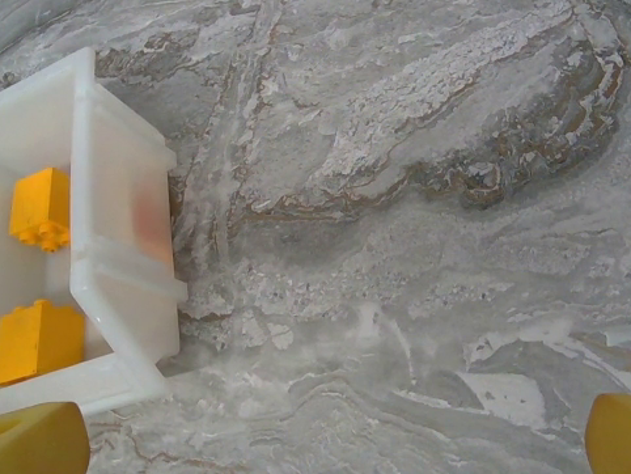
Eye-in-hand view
1. how far is the lego seen at 39,335 in front of gripper along the direction its pointing
1: 8.1 centimetres 2: 4.2 centimetres 3: 15.5 centimetres
3
2. Give the lateral move that would center the gripper on the lego seen at 39,335.
1: right: 15.8 centimetres 2: left: 15.8 centimetres
2
